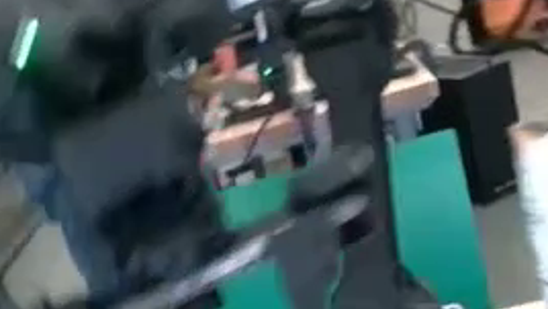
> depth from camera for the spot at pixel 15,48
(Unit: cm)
Maybe 26.8 cm.
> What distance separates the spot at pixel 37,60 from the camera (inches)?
Around 10.8 in.
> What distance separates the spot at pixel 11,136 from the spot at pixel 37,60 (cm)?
About 3.5 cm apart.
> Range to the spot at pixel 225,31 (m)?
Maybe 0.376 m.
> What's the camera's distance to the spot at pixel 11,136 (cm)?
About 28.0 cm.
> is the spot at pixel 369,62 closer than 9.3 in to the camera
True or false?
False
